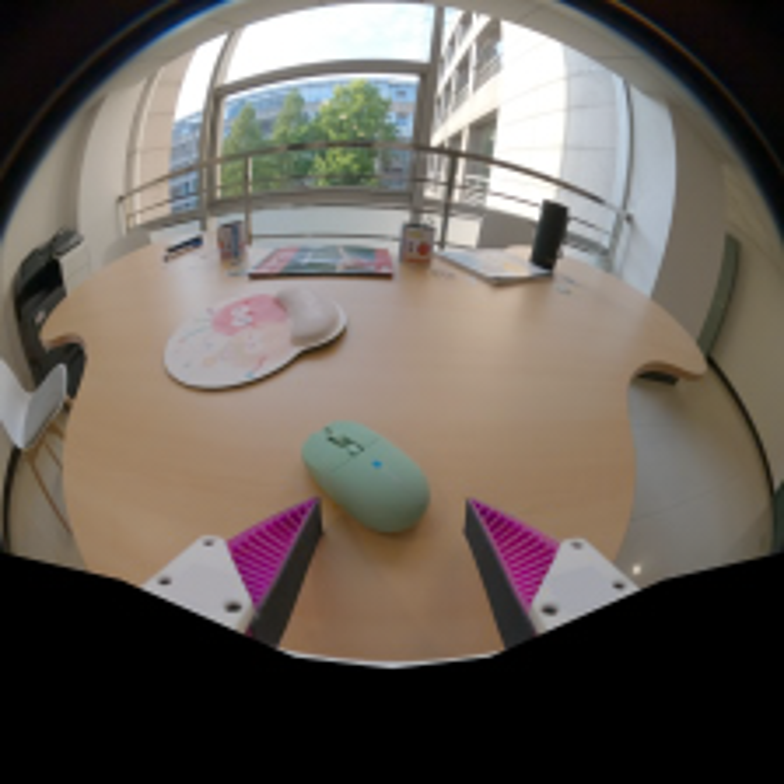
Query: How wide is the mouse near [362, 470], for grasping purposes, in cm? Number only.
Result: 5
